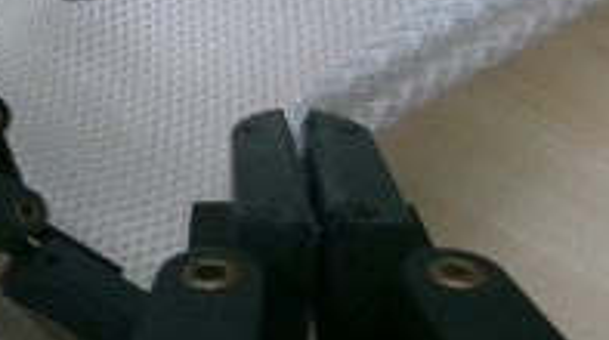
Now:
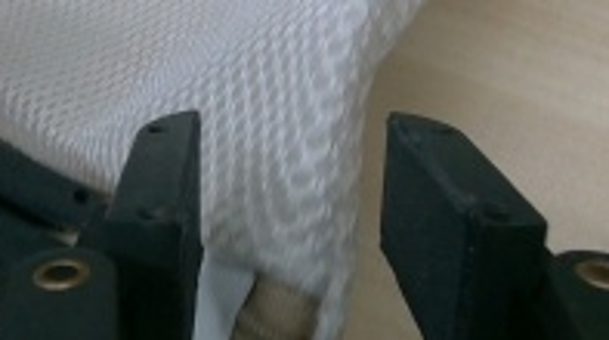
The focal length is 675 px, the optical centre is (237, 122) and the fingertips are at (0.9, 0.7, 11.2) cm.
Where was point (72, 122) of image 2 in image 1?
[132, 257]
